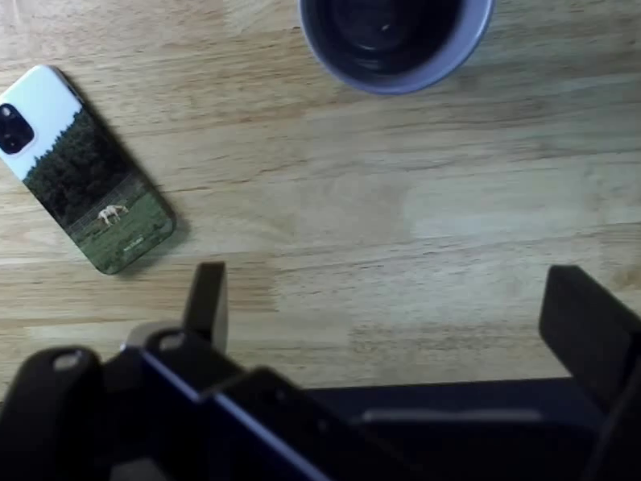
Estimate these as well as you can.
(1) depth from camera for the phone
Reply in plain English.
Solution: It's roughly 416 mm from the lens.
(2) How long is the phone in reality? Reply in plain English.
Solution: 147 mm, roughly.
